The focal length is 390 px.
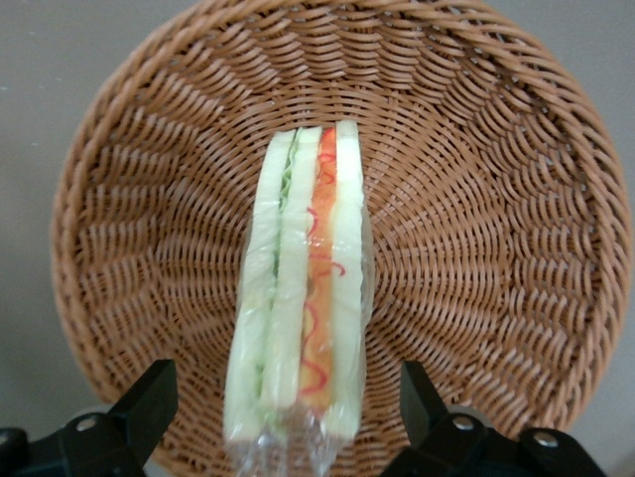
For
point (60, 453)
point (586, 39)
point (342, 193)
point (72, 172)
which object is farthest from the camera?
point (586, 39)

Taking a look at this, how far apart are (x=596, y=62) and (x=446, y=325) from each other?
17.4 centimetres

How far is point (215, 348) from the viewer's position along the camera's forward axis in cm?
24.9

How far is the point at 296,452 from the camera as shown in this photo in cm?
13.5

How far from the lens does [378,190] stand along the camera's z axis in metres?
0.22

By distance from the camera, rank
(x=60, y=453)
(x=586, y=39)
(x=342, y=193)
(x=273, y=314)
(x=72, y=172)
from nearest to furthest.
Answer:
(x=60, y=453), (x=273, y=314), (x=342, y=193), (x=72, y=172), (x=586, y=39)

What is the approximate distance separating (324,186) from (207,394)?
165mm

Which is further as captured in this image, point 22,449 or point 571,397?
point 571,397

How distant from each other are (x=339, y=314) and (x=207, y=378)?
0.484ft

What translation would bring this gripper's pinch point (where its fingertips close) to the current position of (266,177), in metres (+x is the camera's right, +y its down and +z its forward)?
(-0.012, -0.082, 0.009)

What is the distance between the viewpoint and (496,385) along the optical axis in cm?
22.6

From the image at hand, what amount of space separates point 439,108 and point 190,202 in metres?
0.15

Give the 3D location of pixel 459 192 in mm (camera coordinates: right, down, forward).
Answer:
(81, -30, 222)

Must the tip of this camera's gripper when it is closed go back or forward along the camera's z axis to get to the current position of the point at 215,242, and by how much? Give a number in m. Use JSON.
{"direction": "forward", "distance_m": 0.073}

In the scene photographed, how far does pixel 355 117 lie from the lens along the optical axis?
0.22 m

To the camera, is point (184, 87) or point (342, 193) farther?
point (184, 87)

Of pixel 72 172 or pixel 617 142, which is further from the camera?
pixel 617 142

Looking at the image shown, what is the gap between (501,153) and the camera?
0.679ft

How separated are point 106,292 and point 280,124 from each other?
138mm

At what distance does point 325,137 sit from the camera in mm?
180

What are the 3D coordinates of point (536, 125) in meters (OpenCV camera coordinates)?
(0.104, -0.057, 0.184)

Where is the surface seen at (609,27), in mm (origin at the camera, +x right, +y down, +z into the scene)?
(161, -120, 214)

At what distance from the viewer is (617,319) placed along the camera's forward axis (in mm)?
187

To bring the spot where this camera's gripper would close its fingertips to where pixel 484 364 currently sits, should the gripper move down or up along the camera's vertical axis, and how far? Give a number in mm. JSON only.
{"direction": "down", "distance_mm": 22}

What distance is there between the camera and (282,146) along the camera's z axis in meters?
0.18

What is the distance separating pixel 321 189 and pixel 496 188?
11.5 cm

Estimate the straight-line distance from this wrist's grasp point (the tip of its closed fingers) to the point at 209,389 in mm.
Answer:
113
